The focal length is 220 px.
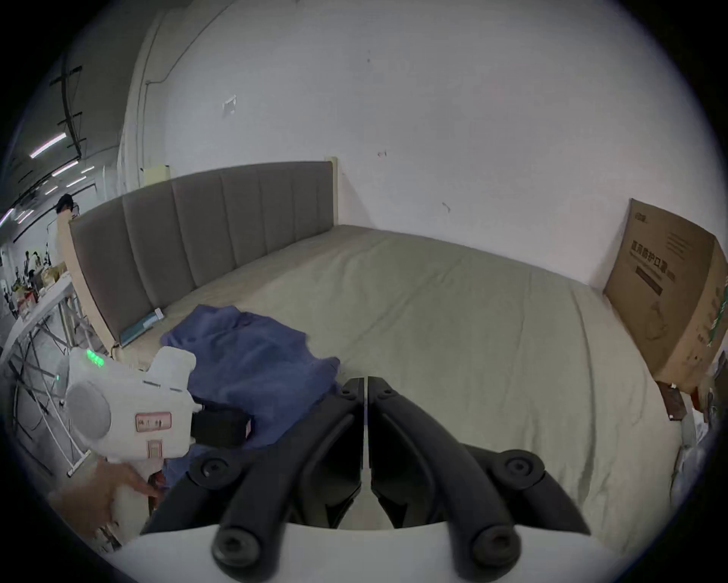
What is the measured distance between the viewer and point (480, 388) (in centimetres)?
29.7

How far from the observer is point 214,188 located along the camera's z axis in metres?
0.508

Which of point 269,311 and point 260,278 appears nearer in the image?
point 269,311

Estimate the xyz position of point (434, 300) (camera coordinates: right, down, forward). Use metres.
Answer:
(0.176, 0.022, 0.516)

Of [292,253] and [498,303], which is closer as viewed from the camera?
[498,303]

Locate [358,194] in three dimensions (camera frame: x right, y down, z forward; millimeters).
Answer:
(-27, -507, 1054)

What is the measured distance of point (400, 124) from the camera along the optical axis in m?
0.779

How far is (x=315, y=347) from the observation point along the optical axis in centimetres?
37.8

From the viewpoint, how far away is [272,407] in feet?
0.857

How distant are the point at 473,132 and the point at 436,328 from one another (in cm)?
82.8

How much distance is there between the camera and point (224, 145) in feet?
4.155

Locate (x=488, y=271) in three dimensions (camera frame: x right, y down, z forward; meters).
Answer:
(0.436, -0.070, 0.676)

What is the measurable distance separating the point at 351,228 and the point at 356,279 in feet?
1.873

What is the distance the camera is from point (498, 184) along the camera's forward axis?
0.717m

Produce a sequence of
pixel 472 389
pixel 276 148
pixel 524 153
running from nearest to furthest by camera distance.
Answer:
1. pixel 472 389
2. pixel 524 153
3. pixel 276 148

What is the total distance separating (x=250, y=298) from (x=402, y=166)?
85.0 cm

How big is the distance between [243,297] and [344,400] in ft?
1.721

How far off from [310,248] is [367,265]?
28.1 cm

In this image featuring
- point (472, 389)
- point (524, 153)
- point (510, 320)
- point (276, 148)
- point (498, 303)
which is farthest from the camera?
point (276, 148)

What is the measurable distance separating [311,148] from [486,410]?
4.458 ft

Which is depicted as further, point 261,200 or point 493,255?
point 493,255

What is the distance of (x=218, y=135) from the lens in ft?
4.029

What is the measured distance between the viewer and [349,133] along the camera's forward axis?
2.976 ft
